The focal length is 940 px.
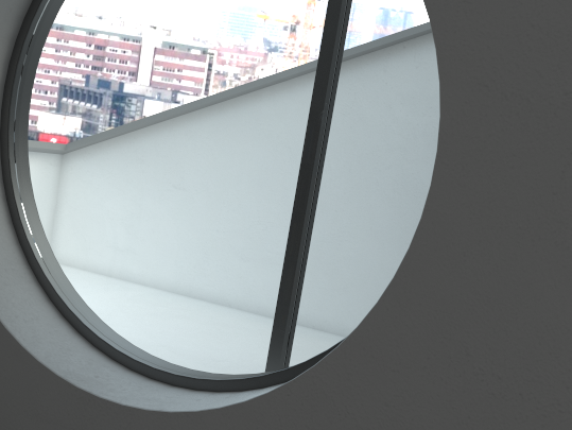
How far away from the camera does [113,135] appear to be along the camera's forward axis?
22627 millimetres

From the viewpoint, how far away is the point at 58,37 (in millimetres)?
31854

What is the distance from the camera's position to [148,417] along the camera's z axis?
2.38 meters

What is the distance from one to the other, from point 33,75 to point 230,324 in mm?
7281

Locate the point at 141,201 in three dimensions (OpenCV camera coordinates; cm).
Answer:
(-352, -34, 2274)

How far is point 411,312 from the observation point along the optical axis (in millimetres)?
2104

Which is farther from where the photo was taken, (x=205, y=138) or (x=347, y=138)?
(x=347, y=138)

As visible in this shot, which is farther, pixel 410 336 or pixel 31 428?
pixel 31 428

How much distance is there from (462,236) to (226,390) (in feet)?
2.85

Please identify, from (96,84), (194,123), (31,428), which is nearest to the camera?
(31,428)

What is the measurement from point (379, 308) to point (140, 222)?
2093 cm

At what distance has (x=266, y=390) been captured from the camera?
2.42 metres

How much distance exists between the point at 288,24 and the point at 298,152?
39.7 ft

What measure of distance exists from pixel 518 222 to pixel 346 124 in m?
37.8

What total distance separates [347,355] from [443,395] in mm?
231

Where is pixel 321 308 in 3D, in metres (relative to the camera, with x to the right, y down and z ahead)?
(1.44, 3.90, 39.44)

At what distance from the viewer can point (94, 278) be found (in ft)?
73.3

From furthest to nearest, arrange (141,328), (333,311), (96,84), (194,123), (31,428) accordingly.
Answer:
1. (333,311)
2. (96,84)
3. (194,123)
4. (141,328)
5. (31,428)

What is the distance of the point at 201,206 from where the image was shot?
22781mm

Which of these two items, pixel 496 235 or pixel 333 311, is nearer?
pixel 496 235

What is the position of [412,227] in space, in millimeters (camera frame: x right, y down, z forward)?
(5147, 538, 39317)

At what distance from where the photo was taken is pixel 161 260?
74.5 feet

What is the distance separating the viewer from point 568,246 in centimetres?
197
